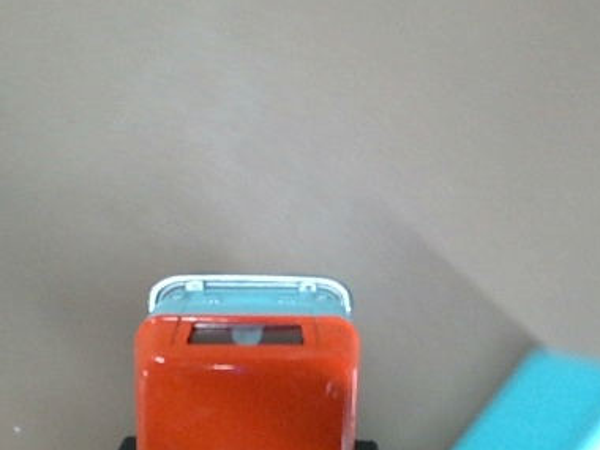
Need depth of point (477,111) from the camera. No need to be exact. 0.33 metres from the camera.
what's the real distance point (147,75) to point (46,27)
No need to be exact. 0.06 metres
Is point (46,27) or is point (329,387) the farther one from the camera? Point (46,27) is the more distant one.
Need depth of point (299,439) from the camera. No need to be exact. 0.12 metres.
